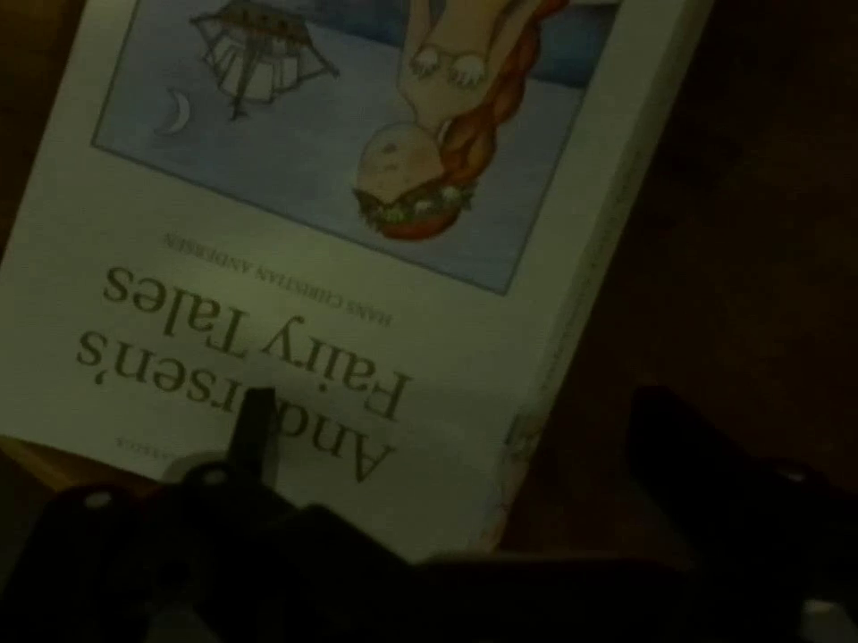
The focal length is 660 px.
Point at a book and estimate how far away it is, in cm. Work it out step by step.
Position in the image: (339, 172)
Edges: (48, 127), (596, 291)
Apparent size = √((596 - 48)² + (291 - 127)²) = 572 px
True size ≈ 13.3 cm
Depth = focal length · true size / apparent size = 660 · 13.3 / 572 = 15.3 cm
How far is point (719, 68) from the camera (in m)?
0.166
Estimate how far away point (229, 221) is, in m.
0.152
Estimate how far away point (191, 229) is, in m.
0.154
